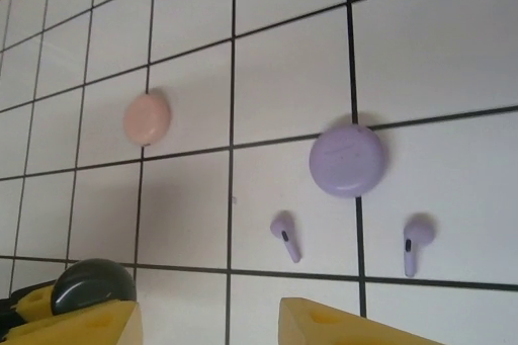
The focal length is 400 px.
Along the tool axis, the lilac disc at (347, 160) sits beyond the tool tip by 16.6 cm.
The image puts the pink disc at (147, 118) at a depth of 37.2 cm.
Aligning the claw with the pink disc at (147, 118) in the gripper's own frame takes 5.3 cm left and 4.8 cm down.
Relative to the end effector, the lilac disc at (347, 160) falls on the right.
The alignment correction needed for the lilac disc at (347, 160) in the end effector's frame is 9.2 cm right and 3.5 cm down.
